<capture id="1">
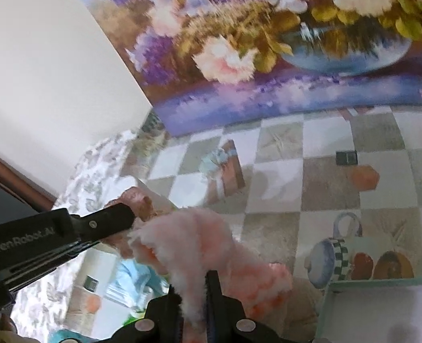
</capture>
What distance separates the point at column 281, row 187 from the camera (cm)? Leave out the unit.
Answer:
26.1
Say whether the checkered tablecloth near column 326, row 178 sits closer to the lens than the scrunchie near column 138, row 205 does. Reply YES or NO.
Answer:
NO.
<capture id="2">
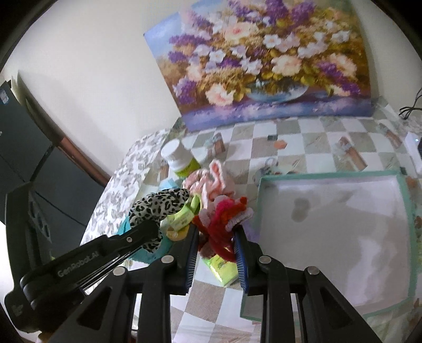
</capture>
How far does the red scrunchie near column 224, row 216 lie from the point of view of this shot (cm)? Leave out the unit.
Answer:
10.8
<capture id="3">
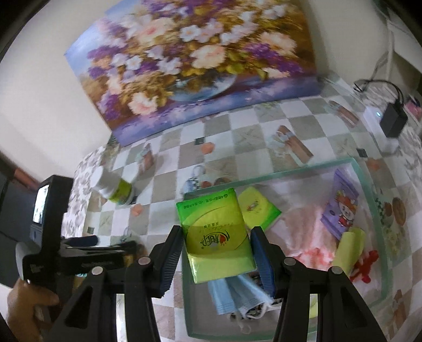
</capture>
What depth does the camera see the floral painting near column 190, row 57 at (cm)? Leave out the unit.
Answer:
30.4
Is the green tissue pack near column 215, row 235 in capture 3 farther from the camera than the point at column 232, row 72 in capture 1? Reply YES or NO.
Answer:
NO.
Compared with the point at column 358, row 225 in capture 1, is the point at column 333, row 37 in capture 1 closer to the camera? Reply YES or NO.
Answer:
NO.
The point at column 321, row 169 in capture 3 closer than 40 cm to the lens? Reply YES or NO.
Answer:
YES.
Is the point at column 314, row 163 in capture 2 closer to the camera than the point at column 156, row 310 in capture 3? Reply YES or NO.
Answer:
NO.
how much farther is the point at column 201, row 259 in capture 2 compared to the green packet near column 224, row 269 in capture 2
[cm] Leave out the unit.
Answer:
4.8
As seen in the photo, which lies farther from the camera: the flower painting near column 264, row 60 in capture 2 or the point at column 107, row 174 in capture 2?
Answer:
point at column 107, row 174 in capture 2
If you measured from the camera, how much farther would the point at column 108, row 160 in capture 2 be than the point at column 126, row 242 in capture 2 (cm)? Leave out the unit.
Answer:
98.7
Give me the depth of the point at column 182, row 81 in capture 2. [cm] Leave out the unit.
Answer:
40.4
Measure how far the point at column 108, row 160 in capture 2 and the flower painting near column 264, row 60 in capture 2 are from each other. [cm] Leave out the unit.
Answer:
127.6
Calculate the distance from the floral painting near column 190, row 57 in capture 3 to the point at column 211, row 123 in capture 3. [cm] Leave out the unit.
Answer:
16.8
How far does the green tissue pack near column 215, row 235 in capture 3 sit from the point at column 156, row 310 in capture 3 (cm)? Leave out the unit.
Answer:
23.8
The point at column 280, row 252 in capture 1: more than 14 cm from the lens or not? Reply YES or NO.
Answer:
YES.
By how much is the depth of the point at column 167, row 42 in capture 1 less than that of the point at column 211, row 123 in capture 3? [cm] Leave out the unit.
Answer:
7.2
